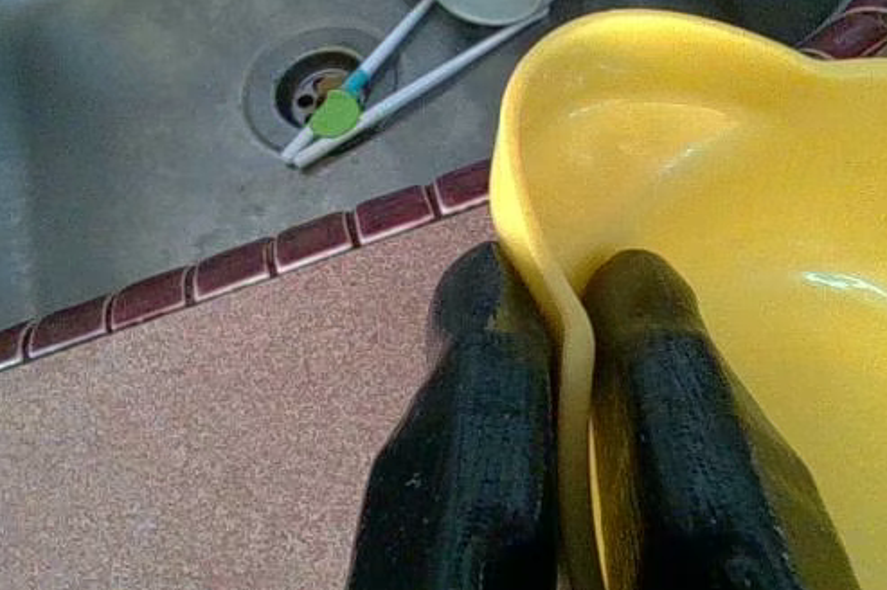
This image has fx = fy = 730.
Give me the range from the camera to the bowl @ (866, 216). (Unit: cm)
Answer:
13 cm
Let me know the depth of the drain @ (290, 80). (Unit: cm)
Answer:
39 cm
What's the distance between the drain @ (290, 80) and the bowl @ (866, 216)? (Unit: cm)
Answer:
32 cm
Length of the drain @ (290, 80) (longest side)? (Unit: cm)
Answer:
7 cm
